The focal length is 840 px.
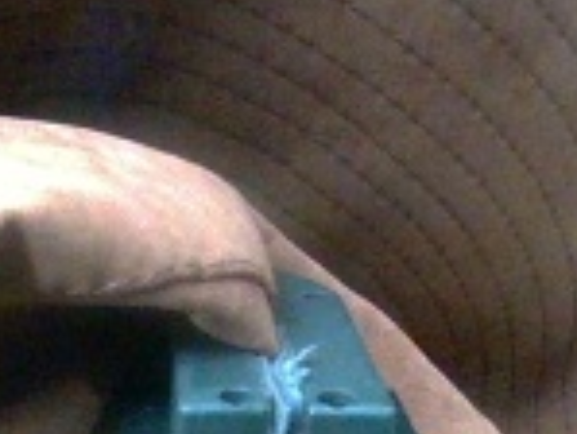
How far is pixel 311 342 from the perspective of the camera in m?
0.096

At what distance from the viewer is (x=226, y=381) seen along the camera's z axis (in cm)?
8.5

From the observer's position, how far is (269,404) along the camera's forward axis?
0.082m

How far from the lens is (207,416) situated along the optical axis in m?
0.080

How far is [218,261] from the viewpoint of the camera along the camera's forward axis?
91 millimetres

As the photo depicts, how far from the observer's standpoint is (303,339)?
9.7cm

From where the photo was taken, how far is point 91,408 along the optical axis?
93 millimetres

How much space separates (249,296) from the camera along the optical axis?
3.70 inches
